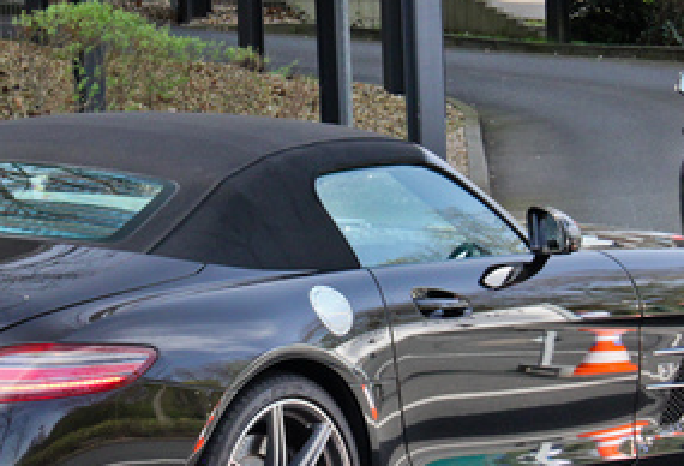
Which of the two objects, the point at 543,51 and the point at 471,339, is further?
the point at 543,51

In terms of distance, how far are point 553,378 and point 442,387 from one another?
1.58 feet

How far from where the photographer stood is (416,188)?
5.97 meters

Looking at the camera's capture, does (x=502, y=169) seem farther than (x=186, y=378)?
Yes

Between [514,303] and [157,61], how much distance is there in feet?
30.0

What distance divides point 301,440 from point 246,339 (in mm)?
374

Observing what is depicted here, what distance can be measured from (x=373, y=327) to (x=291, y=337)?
1.15 ft

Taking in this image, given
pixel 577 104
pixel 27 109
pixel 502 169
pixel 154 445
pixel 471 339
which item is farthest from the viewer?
pixel 577 104

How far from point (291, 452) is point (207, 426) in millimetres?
415

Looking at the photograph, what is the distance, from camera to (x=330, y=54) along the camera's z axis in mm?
16370

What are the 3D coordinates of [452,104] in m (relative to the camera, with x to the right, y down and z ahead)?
(1.11, -1.30, 20.78)

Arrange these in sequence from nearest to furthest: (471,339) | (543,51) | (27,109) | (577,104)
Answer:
1. (471,339)
2. (27,109)
3. (577,104)
4. (543,51)

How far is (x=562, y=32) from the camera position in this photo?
27335 mm

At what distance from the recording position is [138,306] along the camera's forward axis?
15.9ft

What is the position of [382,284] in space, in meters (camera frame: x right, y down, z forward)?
(0.11, 0.14, 5.49)

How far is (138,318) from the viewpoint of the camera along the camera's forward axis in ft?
15.8

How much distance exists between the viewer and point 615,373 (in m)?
6.11

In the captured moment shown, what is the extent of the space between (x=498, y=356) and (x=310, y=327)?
31.0 inches

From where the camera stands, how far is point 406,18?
46.4ft

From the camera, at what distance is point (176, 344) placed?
482 cm

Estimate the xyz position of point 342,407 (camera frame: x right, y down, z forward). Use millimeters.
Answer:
(0, 451, 5325)

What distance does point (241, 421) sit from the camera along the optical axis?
4928 millimetres

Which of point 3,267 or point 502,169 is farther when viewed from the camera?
point 502,169
